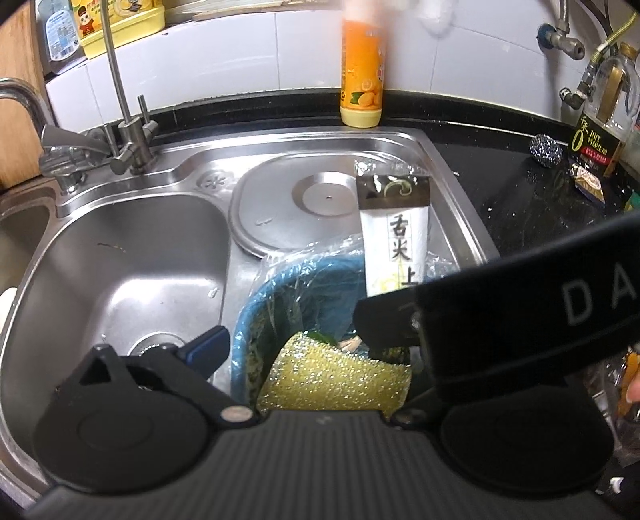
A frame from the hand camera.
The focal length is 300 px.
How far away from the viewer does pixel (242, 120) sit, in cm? 39.4 cm
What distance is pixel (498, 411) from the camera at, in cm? 5.5 cm
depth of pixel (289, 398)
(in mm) 195 mm
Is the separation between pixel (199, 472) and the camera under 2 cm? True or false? false
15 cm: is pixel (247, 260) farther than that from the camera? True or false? true
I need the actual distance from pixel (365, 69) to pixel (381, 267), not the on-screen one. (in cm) 25.6 cm
